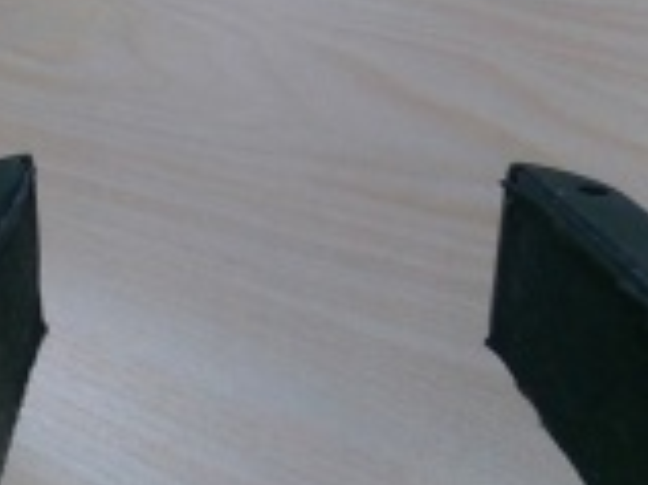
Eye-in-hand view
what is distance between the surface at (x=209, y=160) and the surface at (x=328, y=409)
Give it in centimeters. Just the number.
6.6
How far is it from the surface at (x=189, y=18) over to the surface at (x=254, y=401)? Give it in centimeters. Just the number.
11.2
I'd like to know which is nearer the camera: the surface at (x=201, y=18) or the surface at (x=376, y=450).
surface at (x=376, y=450)
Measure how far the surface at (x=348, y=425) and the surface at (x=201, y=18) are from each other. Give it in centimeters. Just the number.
12.0
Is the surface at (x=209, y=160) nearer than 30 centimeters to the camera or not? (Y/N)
Y
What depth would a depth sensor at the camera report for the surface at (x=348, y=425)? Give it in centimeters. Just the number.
16.6
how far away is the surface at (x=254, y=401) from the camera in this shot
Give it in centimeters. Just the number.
17.0
